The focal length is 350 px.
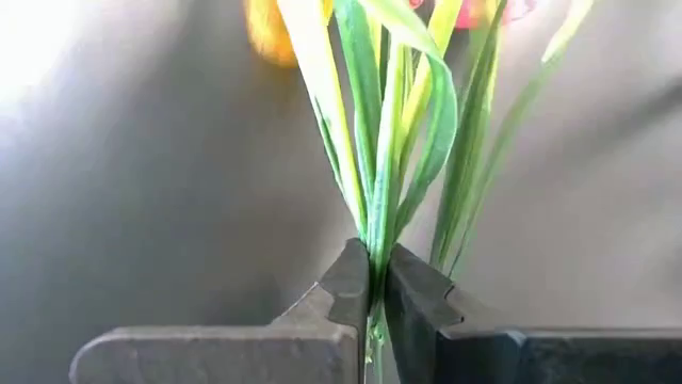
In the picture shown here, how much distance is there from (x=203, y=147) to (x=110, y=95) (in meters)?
0.07

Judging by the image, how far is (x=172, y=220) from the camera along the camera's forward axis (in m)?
0.21

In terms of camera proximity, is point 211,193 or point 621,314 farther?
point 621,314

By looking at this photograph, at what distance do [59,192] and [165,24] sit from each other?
0.14 meters

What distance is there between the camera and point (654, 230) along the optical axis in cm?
29.0

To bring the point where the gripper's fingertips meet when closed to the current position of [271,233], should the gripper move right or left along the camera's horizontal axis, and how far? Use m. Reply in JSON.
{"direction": "left", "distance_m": 0.058}

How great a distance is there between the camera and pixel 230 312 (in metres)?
0.21

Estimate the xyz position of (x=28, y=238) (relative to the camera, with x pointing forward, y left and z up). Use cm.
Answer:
(19.7, 18.2, -2.5)

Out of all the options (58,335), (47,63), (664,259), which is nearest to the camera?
(58,335)

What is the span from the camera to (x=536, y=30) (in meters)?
0.33

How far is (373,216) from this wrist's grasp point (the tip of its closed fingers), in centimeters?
1.9

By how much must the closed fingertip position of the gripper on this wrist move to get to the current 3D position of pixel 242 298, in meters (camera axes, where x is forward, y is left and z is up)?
(0.102, 0.073, -0.044)

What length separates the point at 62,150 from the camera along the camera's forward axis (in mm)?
213

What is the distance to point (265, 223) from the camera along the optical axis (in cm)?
22.6

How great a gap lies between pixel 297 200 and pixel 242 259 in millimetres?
53

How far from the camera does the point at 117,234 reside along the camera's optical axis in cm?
20.7

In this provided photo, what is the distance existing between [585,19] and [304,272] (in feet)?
1.23

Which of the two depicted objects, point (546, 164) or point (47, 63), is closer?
point (47, 63)

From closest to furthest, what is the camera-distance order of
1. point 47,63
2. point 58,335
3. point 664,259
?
point 58,335, point 47,63, point 664,259

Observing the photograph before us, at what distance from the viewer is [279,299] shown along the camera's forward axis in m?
0.22

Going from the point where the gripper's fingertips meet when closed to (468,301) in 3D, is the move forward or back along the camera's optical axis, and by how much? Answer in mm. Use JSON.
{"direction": "back", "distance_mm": 42}

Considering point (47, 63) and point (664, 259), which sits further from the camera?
point (664, 259)

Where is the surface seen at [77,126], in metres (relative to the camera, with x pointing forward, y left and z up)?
(0.219, 0.171, 0.044)

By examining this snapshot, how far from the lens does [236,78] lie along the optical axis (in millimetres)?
250

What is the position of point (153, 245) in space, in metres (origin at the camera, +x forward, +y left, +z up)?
(0.209, 0.116, -0.031)

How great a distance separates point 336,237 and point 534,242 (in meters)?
0.15

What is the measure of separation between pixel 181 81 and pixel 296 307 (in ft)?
0.75
